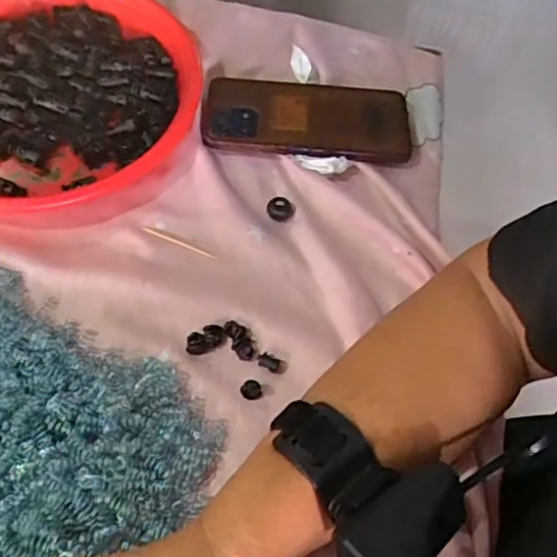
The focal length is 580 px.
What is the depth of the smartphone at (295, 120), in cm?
47.3
